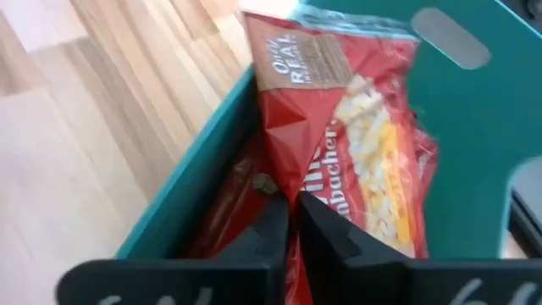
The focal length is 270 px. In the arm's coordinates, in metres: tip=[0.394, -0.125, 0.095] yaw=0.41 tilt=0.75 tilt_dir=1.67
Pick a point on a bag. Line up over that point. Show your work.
Bag: pixel (284, 173)
Spot straight below the gripper: (242, 224)
Offset right in the picture: about -0.008 m, after correcting for the viewing angle (in raw pixels, the point is right of the landing spot)
Offset up in the picture: about 0.007 m
Picture right, in the arm's axes = (cos(yaw), sin(yaw)) = (cos(0.41), sin(0.41)) = (0.917, 0.399)
Picture up, in the arm's axes = (-sin(yaw), cos(yaw)) = (-0.399, 0.917)
Move = offset right * picture right + offset up * picture up = -0.008 * (0.917, 0.399) + 0.007 * (-0.399, 0.917) = (-0.010, 0.003) m
Goal = tip + move = (0.394, -0.125) + (-0.010, 0.003) = (0.384, -0.122) m
Length of the move = sqrt((-0.010)^2 + 0.003^2) = 0.010 m
Lined up to begin with (within 0.02 m)? 0.010 < 0.02, so yes
